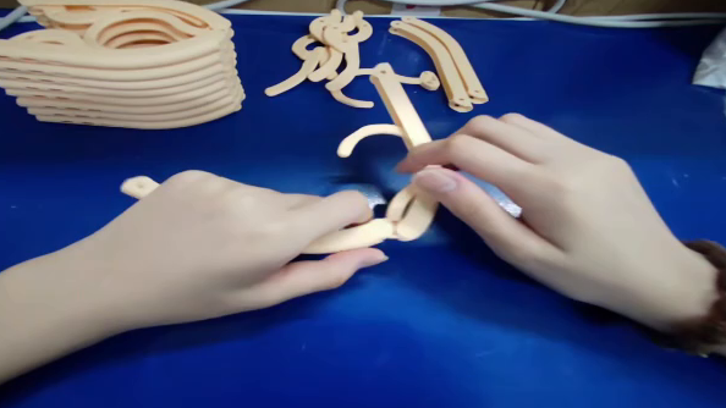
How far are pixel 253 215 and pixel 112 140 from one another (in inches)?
6.52

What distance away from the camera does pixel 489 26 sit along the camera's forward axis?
1.239 feet

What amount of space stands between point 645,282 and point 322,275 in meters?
0.124

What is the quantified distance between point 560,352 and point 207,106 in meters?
0.252

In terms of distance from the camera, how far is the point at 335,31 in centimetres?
29.6

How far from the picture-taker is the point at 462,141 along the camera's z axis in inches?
6.54

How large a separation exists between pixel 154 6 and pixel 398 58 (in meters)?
0.180

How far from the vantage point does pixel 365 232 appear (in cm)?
18.3

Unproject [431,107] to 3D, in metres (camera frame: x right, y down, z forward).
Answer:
(0.048, -0.091, 0.280)

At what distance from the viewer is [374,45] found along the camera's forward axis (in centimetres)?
30.5

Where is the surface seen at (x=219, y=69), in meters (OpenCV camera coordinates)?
(-0.080, -0.099, 0.201)

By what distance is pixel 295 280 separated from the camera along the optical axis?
165 mm

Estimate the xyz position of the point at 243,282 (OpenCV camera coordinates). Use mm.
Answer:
(-45, 39, 149)

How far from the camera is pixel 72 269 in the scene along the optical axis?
0.461 feet

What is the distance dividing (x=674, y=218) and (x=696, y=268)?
101 mm

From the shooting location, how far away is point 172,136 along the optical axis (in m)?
0.239

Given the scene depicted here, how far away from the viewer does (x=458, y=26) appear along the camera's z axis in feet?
1.240
